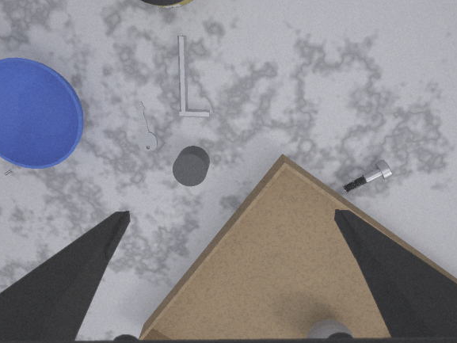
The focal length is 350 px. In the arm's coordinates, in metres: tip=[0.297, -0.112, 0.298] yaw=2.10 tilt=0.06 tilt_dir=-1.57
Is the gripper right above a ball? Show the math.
Ball: pixel (327, 329)
Going straight down, the gripper lands at: (242, 106)
Error right in the image ≈ 0.096 m
Error up in the image ≈ -0.245 m
Image right, in the arm's axes = (cos(yaw), sin(yaw)) = (cos(2.10), sin(2.10)) = (-0.505, 0.863)
Image up, in the arm's axes = (-sin(yaw), cos(yaw)) = (-0.863, -0.505)
Move = error right × image right + error up × image up = 0.096 × (-0.505, 0.863) + (-0.245) × (-0.863, -0.505) = (0.163, 0.207) m
New position = tip + move = (0.297, -0.112) + (0.163, 0.207) = (0.460, 0.095) m
Length of the move = √(0.163² + 0.207²) = 0.263 m
Lined up (within 0.02 m)? 0.263 ≥ 0.02, so no
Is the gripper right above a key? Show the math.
Key: pixel (145, 135)
Going straight down, the gripper lands at: (242, 106)
Error right in the image ≈ -0.101 m
Error up in the image ≈ -0.029 m
Image right, in the arm's axes = (cos(yaw), sin(yaw)) = (cos(2.10), sin(2.10)) = (-0.505, 0.863)
Image up, in the arm's axes = (-sin(yaw), cos(yaw)) = (-0.863, -0.505)
Move = error right × image right + error up × image up = -0.101 × (-0.505, 0.863) + (-0.029) × (-0.863, -0.505) = (0.076, -0.073) m
New position = tip + move = (0.297, -0.112) + (0.076, -0.073) = (0.373, -0.185) m
Length of the move = √(0.076² + (-0.073)²) = 0.105 m
Lined up (within 0.02 m)? 0.105 ≥ 0.02, so no
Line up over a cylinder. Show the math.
Cylinder: pixel (191, 165)
Going straight down, the gripper lands at: (242, 106)
Error right in the image ≈ -0.050 m
Error up in the image ≈ -0.054 m
Image right, in the arm's axes = (cos(yaw), sin(yaw)) = (cos(2.10), sin(2.10)) = (-0.505, 0.863)
Image up, in the arm's axes = (-sin(yaw), cos(yaw)) = (-0.863, -0.505)
Move = error right × image right + error up × image up = -0.050 × (-0.505, 0.863) + (-0.054) × (-0.863, -0.505) = (0.072, -0.016) m
New position = tip + move = (0.297, -0.112) + (0.072, -0.016) = (0.369, -0.128) m
Length of the move = √(0.072² + (-0.016)²) = 0.074 m
Already lined up (within 0.02 m)? 0.074 ≥ 0.02, so no
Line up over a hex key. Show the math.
Hex key: pixel (184, 83)
Going straight down, the gripper lands at: (242, 106)
Error right in the image ≈ -0.057 m
Error up in the image ≈ 0.024 m
Image right, in the arm's axes = (cos(yaw), sin(yaw)) = (cos(2.10), sin(2.10)) = (-0.505, 0.863)
Image up, in the arm's axes = (-sin(yaw), cos(yaw)) = (-0.863, -0.505)
Move = error right × image right + error up × image up = -0.057 × (-0.505, 0.863) + 0.024 × (-0.863, -0.505) = (0.008, -0.061) m
New position = tip + move = (0.297, -0.112) + (0.008, -0.061) = (0.305, -0.173) m
Length of the move = √(0.008² + (-0.061)²) = 0.062 m
Already lined up (within 0.02 m)? 0.062 ≥ 0.02, so no
